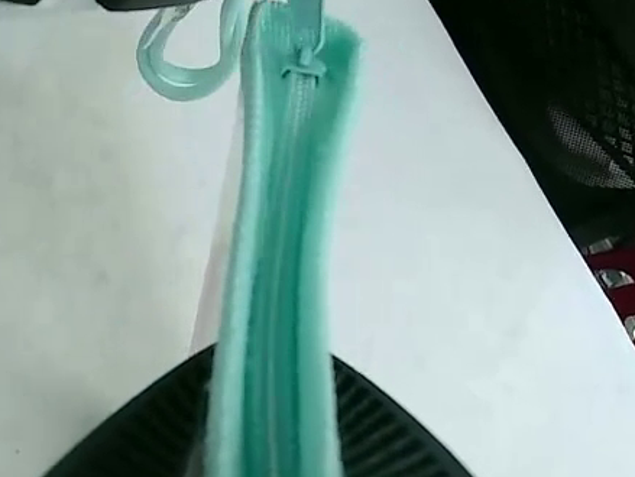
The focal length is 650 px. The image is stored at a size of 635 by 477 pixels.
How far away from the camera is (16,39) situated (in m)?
0.30

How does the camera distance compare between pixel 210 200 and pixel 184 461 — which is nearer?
pixel 184 461

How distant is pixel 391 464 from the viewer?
4.01 inches

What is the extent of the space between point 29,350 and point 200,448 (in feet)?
0.59

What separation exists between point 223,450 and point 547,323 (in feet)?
1.21

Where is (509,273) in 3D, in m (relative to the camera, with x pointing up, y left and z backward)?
(-0.023, -0.126, -0.431)

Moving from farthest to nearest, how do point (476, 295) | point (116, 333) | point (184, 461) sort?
point (476, 295)
point (116, 333)
point (184, 461)

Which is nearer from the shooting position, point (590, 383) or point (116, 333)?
point (116, 333)

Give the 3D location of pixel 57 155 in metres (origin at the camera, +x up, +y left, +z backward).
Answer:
(0.037, 0.117, -0.294)

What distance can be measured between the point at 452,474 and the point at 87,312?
0.21m

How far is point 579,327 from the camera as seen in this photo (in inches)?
17.78

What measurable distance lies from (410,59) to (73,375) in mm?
298

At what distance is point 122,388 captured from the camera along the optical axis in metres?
0.28

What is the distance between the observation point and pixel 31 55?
0.30 m

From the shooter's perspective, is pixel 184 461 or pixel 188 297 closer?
pixel 184 461

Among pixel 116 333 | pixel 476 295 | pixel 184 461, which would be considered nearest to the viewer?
pixel 184 461

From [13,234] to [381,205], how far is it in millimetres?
203

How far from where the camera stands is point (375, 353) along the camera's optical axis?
352 mm

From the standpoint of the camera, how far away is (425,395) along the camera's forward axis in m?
0.36

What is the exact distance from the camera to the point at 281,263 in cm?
12.4

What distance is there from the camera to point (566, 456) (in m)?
0.41

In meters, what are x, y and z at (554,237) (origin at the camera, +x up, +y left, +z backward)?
(0.000, -0.168, -0.469)
